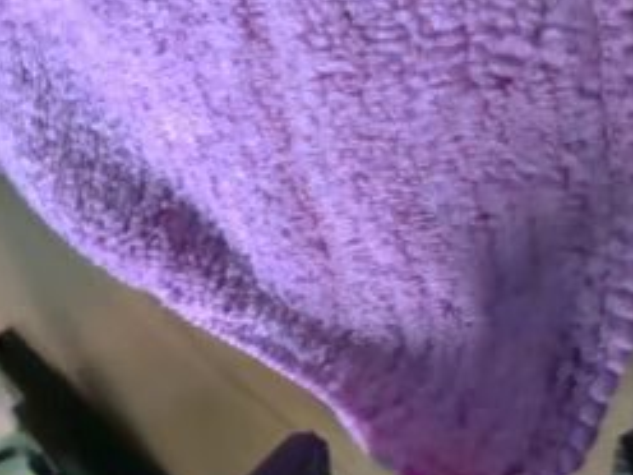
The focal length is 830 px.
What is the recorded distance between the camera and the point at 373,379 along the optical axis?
0.378 ft

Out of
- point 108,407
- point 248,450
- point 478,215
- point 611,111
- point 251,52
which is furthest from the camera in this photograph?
point 108,407

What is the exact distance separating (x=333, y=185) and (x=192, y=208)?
0.059m

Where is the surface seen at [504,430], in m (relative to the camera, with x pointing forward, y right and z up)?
(0.090, 0.021, -0.021)

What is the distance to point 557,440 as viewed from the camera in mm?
83

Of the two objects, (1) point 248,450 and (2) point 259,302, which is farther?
(1) point 248,450

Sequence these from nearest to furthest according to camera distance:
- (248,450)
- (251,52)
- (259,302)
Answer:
(251,52) → (259,302) → (248,450)

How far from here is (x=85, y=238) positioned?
7.11 inches

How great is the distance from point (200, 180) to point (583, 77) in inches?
3.65

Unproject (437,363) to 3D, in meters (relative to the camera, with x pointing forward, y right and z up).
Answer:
(0.104, 0.016, -0.016)

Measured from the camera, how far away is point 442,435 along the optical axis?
0.322ft

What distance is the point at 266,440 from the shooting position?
222 millimetres

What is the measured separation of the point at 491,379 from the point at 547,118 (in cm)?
3.5

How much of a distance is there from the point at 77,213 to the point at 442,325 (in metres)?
0.101

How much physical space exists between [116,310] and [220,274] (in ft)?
0.484

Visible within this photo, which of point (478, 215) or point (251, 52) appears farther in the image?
point (251, 52)

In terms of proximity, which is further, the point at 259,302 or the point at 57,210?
the point at 57,210

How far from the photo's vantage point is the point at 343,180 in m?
0.102

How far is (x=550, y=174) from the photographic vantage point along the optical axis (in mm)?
74

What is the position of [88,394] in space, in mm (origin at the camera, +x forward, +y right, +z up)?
(454, -113, -79)

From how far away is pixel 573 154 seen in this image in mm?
71

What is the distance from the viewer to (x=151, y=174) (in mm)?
168

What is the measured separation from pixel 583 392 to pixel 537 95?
0.030 m
